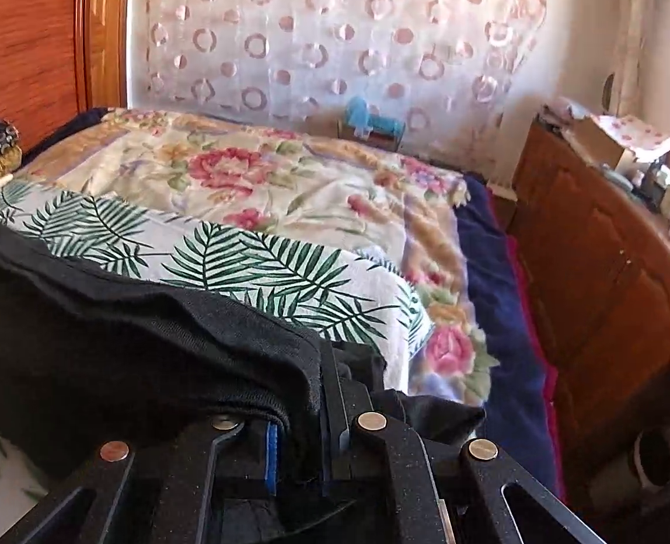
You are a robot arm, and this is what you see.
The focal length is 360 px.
how far apart the surface at (254, 420) and the surface at (166, 73)
[inches]
The direct distance between the surface at (254, 420) and the surface at (166, 73) works out to 90.1 inches.
How much further from the lens than the surface at (463, 479) is the surface at (424, 179) in inches?
The camera's distance to the surface at (424, 179) is greater than its distance to the surface at (463, 479) by 43.6 inches.
Depth estimate for the surface at (167, 146), please. [inches]
The surface at (167, 146) has a depth from the camera of 40.4 inches.
How far into the scene is the surface at (480, 488), counting from the camera in inches?
The camera depth at the surface at (480, 488) is 2.3 inches.
